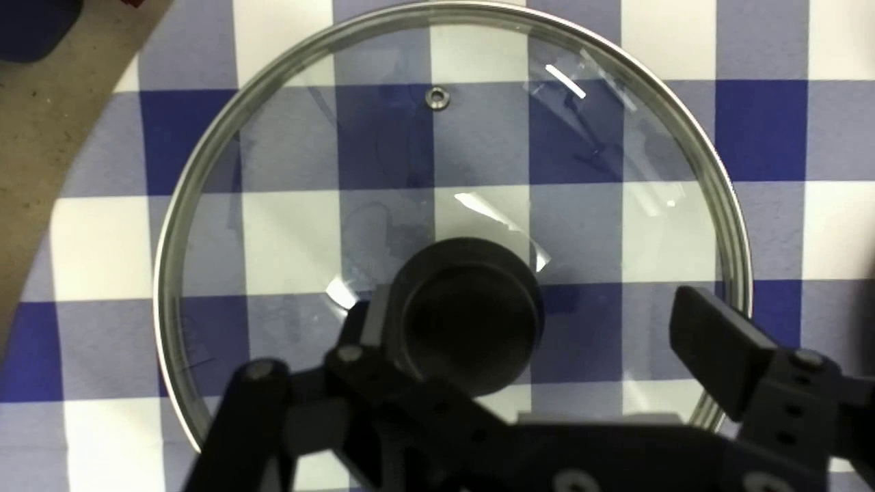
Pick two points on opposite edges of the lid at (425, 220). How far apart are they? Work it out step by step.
Real size ≈ 24.0 cm
Edge pixels: (163, 230), (738, 209)
Size in pixels = √((738 − 163)² + (230 − 209)²) = 575 px
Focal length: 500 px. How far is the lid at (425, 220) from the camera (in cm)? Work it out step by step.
Depth = focal length × real size / size in pixels = 500 × 24.0 / 575 = 20.9 cm
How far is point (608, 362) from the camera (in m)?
0.23
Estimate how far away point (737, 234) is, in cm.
21.0
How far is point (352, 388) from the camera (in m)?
0.10
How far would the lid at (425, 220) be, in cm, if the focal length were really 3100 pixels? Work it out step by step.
Depth = focal length × real size / size in pixels = 3100 × 24.0 / 575 = 129.4 cm
